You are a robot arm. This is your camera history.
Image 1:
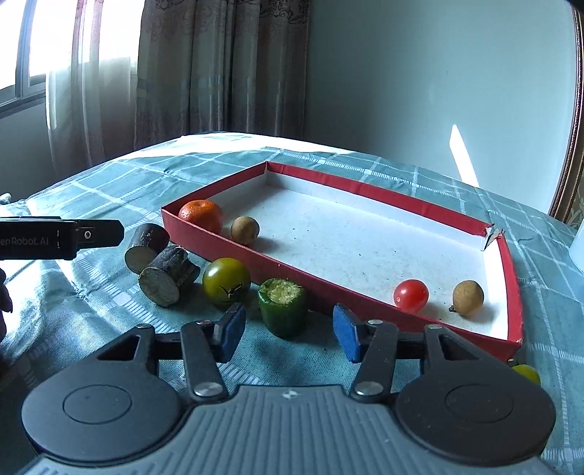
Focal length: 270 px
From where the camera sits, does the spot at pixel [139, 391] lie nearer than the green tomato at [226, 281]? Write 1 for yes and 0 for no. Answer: 1
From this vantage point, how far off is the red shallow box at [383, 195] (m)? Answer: 0.316 metres
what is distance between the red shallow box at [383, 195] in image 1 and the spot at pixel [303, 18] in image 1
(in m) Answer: 1.274 metres
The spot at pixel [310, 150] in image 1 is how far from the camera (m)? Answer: 0.589 metres
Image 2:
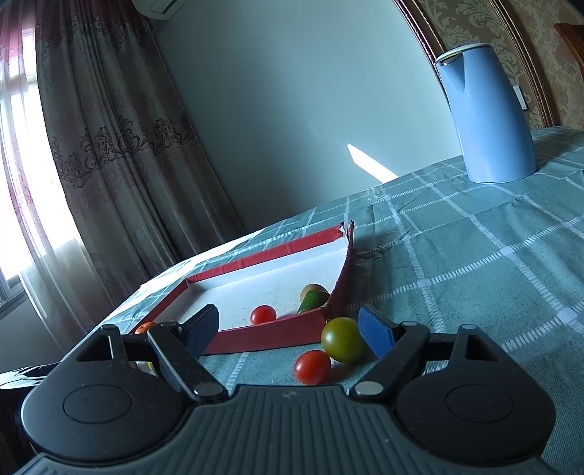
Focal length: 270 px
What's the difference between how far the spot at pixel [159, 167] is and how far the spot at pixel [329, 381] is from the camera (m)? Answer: 0.985 metres
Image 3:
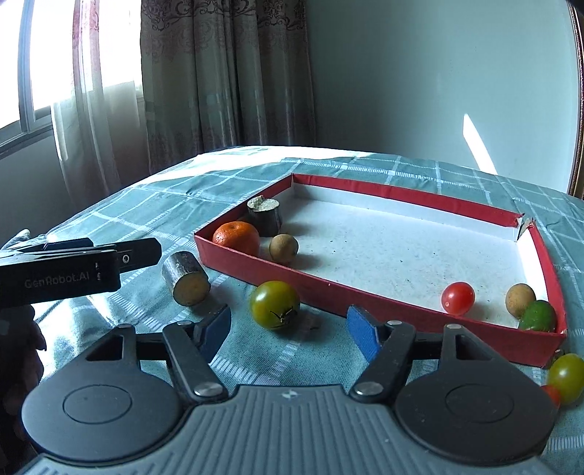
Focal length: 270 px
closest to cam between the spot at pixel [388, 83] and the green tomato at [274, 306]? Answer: The green tomato at [274, 306]
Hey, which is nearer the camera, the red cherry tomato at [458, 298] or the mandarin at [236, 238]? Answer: The red cherry tomato
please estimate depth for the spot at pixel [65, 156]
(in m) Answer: 0.623 metres
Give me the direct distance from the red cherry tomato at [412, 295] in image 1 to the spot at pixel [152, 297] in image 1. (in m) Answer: 0.187 metres
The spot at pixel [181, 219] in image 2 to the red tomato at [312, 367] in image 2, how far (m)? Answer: 1.171 metres
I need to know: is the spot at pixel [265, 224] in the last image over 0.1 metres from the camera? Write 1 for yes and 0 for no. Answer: 1
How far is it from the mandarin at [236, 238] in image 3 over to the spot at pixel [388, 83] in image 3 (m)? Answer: 1.099 metres
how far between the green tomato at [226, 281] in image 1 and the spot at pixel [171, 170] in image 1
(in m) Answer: 0.324 metres
